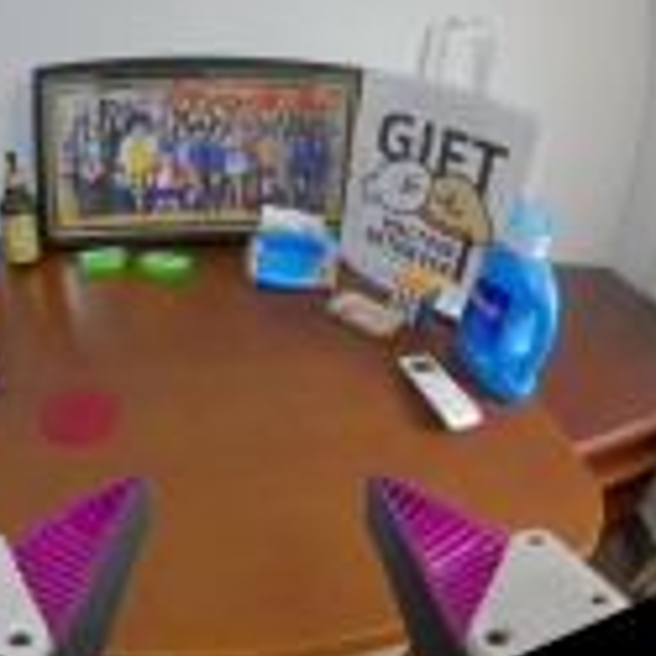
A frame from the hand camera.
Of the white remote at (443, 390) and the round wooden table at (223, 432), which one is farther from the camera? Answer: white remote
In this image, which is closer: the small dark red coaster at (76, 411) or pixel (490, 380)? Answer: small dark red coaster at (76, 411)
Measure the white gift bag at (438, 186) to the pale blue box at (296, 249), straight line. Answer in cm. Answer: 23.8
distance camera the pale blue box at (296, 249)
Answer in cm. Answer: 70.2
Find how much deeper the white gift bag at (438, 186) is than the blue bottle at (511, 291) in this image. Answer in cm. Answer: 12.3
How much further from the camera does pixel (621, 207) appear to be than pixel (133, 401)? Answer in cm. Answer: 75.7
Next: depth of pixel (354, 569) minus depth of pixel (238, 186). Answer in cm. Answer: -44.0
